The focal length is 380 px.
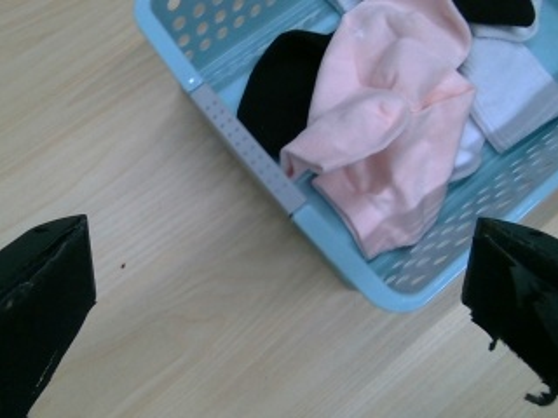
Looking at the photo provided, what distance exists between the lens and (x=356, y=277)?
6.69 inches

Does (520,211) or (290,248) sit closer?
(520,211)

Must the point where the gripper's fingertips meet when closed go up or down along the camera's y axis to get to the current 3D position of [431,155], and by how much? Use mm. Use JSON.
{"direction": "up", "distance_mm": 41}

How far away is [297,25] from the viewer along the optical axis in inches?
11.48

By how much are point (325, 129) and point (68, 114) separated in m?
0.19

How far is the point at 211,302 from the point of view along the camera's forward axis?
242 mm

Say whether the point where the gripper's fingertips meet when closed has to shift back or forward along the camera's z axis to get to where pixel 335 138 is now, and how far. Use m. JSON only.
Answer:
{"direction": "forward", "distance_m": 0.100}

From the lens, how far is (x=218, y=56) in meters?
0.28

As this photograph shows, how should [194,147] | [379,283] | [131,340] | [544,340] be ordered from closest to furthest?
[544,340], [379,283], [131,340], [194,147]

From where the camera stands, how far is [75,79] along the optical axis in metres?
0.27

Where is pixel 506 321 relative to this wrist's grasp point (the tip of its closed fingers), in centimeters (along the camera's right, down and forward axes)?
(4.7, 1.5, -3.4)

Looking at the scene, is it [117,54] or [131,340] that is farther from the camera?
[117,54]

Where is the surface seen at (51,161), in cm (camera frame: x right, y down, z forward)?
(-16.2, -3.4, 25.4)

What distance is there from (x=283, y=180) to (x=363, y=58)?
0.424 feet

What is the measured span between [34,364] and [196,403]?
0.617 feet

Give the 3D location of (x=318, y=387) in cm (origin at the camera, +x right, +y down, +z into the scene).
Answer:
(2.4, 11.1, 23.7)

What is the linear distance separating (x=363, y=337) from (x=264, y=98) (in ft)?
0.57

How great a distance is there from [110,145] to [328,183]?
15.5cm

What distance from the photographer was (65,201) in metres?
0.25

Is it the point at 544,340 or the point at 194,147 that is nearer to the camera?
the point at 544,340

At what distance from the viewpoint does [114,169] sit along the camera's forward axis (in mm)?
257

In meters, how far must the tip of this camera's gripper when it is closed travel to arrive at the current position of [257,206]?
0.15

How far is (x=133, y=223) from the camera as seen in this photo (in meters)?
0.25

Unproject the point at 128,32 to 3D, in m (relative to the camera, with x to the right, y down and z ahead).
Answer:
(-0.117, -0.137, 0.283)

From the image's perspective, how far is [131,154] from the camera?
26.0cm

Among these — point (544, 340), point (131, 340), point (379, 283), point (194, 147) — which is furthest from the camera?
point (194, 147)

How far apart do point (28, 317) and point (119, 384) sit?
0.20 meters
